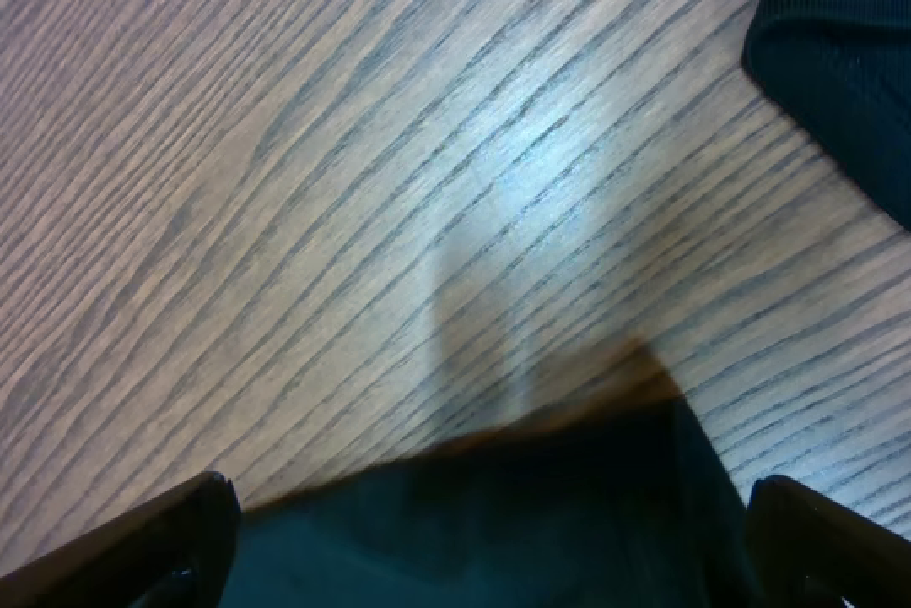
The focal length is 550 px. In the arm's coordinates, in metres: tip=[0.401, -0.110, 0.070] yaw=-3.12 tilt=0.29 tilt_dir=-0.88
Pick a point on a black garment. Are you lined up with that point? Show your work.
Black garment: pixel (898, 75)
Going straight down, the gripper lands at: (538, 364)
Gap right in the image ≈ 0.087 m
Gap up in the image ≈ 0.081 m
Image right, in the arm's axes = (cos(yaw), sin(yaw)) = (cos(-3.12), sin(-3.12)) = (-1.000, -0.022)
Image up, in the arm's axes = (-sin(yaw), cos(yaw)) = (0.022, -1.000)
Move = gap right × image right + gap up × image up = 0.087 × (-1.000, -0.022) + 0.081 × (0.022, -1.000) = (-0.085, -0.083) m
New position = tip + move = (0.401, -0.110) + (-0.085, -0.083) = (0.316, -0.193) m
Length of the move = √((-0.085)² + (-0.083)²) = 0.119 m
Lined up (within 0.02 m)? 0.119 ≥ 0.02, so no
